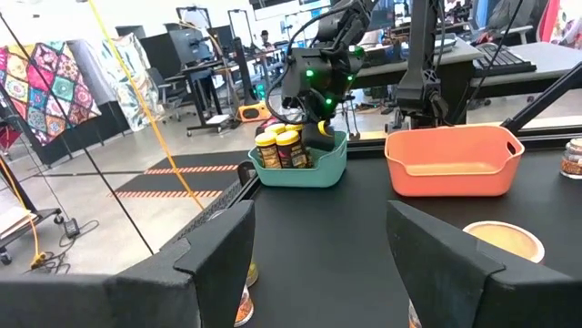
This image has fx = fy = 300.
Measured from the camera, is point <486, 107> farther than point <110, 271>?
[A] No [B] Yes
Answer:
B
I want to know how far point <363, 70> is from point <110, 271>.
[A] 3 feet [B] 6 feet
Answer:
B
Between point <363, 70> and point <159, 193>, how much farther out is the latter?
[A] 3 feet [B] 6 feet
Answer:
B
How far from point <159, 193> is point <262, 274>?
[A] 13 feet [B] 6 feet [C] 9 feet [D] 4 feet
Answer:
C
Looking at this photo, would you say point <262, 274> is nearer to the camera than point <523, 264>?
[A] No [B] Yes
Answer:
A
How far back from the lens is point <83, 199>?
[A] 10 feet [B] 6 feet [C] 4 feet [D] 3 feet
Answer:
A
